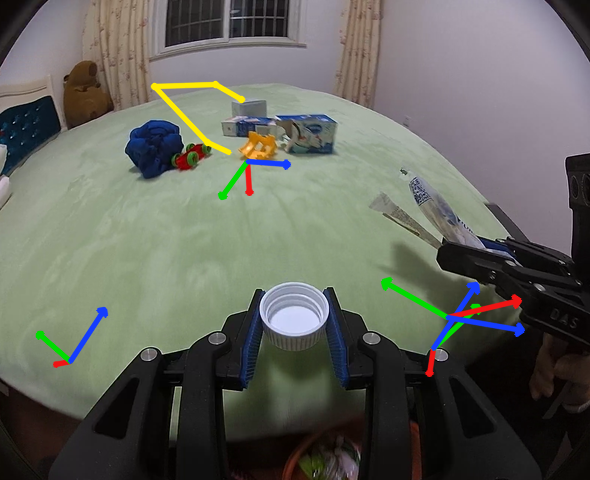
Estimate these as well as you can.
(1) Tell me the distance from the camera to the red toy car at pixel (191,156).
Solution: 11 inches
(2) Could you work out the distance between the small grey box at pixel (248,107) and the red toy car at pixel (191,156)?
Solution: 9 inches
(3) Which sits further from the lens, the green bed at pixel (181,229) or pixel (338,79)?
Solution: pixel (338,79)
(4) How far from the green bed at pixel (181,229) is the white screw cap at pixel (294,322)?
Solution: 6 inches
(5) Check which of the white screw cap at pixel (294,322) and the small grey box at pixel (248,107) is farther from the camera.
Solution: the small grey box
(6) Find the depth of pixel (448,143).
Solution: 53 inches
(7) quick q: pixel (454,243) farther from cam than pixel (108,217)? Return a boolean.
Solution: false
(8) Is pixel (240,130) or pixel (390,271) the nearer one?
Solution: pixel (390,271)
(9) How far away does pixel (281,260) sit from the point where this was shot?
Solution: 7 inches
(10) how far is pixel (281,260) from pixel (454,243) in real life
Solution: 5 inches
